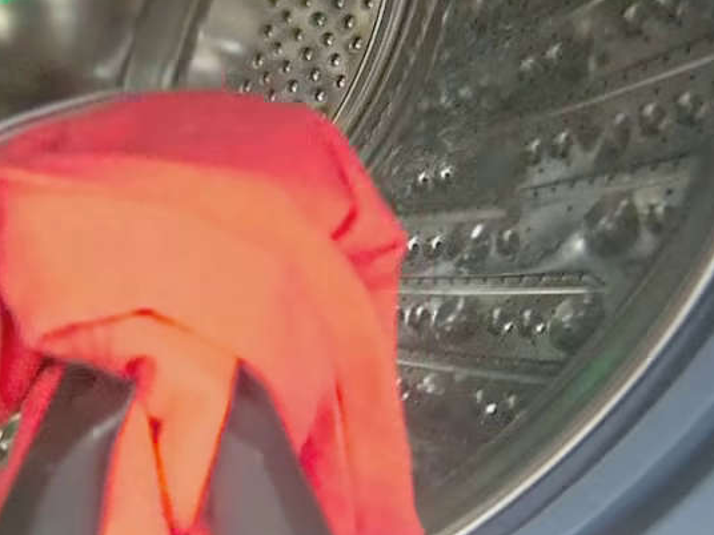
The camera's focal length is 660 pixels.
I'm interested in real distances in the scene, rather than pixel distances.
I'm wondering how far point (628,471) is from point (685,491). Roughly is fine. Reply in plain English.

Roughly 2 cm in a straight line.

Which is closest to the camera between point (678,398) and point (57,15)? Reply in plain English.

The nearer one is point (678,398).

Estimate how far point (545,473) lies from point (57,15) in the physical scene. Roughly is fine. Reply in plain English.

My estimate is 33 cm.

Quick one: depth of point (628,471)? Roughly is fine. Reply in plain English.

Around 23 cm.

Estimate depth: point (545,473). Roughly is fine. Reply in plain English.

I'd estimate 25 cm.

Point (685,491): more than 10 cm from the lens or not?

yes

